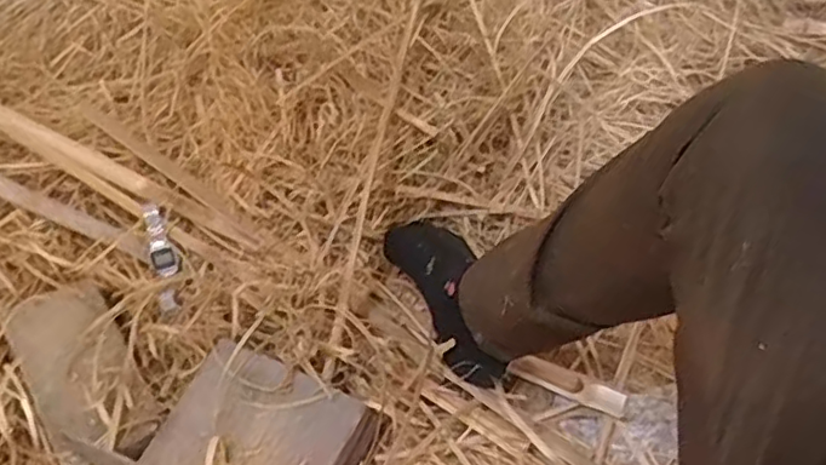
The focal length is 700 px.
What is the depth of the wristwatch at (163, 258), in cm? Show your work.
Endpoints: (151, 203), (175, 309)
Actual size ≈ 12.6 cm
Size in the image = √((175 − 151)² + (309 − 203)²) = 109 px
Distance from the camera = focal length × actual size / size in the image = 700 × 12.6 / 109 = 80.9 cm
